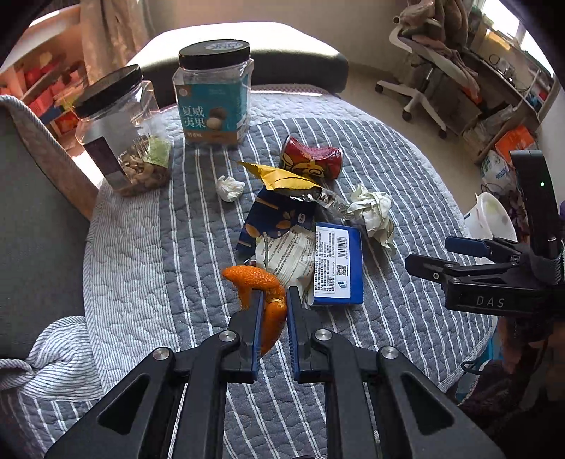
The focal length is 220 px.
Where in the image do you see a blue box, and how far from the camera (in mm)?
(337, 265), 224 mm

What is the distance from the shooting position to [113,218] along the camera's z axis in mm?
235

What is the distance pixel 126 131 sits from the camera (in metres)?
0.179

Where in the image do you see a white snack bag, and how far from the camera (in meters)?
(286,254), 0.215 meters

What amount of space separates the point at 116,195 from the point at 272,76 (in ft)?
1.307

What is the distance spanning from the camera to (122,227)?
233 mm

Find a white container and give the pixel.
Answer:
(491, 215)

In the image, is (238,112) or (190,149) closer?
(238,112)

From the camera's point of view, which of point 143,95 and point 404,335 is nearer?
point 143,95

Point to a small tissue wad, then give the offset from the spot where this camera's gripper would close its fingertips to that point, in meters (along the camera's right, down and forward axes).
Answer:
(230, 187), offset (-0.057, -0.097, 0.129)

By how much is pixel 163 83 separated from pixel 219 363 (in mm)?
512

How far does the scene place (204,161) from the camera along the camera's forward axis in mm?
286

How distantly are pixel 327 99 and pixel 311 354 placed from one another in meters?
0.503

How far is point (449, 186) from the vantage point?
0.785 m

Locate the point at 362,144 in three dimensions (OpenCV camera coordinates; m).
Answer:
(0.156, -0.171, 0.347)

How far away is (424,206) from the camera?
31.1 cm

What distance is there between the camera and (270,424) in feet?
0.527

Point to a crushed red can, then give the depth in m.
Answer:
(311, 159), 0.262 m

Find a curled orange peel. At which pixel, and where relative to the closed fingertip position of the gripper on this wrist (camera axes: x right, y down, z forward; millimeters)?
(247, 279), offset (-15, -13, -17)

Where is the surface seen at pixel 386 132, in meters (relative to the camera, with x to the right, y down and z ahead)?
(0.234, -0.224, 0.379)

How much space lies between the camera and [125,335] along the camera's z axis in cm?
18.0

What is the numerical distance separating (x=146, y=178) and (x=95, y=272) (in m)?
0.139

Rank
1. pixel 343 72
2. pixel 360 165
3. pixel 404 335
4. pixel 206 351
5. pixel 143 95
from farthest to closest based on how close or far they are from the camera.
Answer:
pixel 343 72, pixel 360 165, pixel 404 335, pixel 143 95, pixel 206 351
